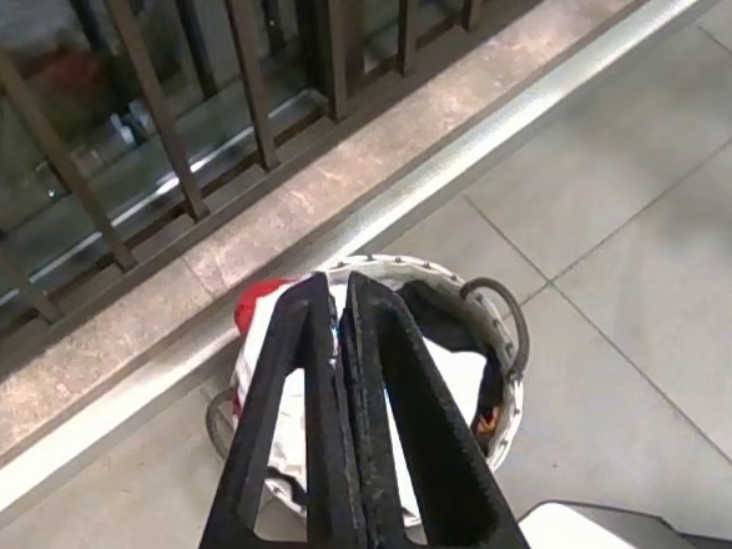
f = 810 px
the laundry basket @ (508, 424) distance from viewpoint: 1.1 meters
distance between the spot at (375, 127) and the laundry basket @ (508, 424): 0.6 meters
dist the spot at (84, 473) to the spot at (407, 109): 0.8 meters
the spot at (84, 473) distance from viewpoint: 1.3 meters
